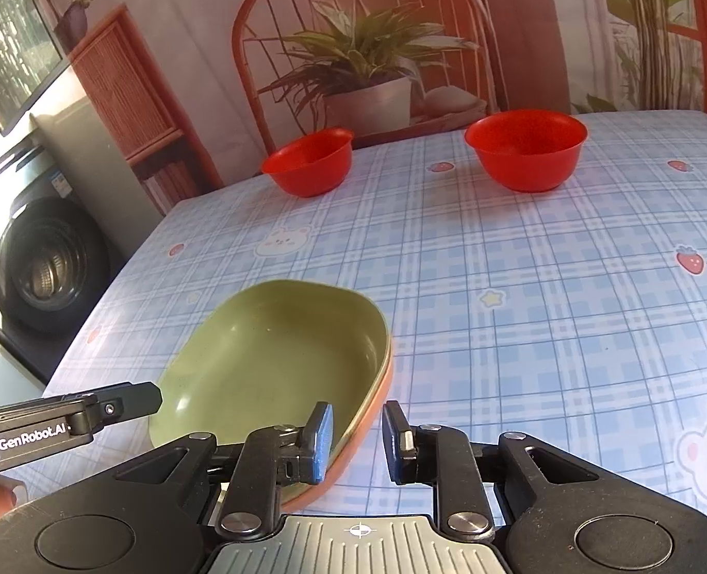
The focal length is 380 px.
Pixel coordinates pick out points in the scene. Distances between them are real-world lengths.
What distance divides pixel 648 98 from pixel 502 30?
0.297 m

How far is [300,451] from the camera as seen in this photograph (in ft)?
0.276

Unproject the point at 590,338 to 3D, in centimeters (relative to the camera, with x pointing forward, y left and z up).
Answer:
(20.1, -14.5, -2.9)

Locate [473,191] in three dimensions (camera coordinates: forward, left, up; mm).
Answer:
(356, -116, 94)

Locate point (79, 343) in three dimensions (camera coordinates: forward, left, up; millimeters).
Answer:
(420, 372, -68)

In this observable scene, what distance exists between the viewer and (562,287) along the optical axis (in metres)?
0.235

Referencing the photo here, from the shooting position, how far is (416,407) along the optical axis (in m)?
0.210

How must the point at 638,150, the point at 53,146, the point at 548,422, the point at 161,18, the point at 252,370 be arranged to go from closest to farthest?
1. the point at 548,422
2. the point at 252,370
3. the point at 638,150
4. the point at 161,18
5. the point at 53,146

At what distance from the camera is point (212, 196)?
2.021 feet

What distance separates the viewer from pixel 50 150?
106.5 cm

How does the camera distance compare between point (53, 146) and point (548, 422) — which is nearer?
point (548, 422)

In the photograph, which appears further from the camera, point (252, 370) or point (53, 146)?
point (53, 146)

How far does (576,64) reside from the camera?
47.8cm

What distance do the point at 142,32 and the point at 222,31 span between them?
16.3cm

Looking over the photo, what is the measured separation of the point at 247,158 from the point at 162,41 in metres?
0.295

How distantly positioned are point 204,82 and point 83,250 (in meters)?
0.954

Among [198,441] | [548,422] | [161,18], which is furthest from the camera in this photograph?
[161,18]

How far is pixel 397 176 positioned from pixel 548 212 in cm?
18.9

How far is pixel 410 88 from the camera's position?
566 mm

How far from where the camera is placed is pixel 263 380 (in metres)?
0.225

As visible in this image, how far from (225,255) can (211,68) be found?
0.386m

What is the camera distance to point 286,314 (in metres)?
0.241

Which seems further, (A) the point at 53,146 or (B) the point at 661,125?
(A) the point at 53,146
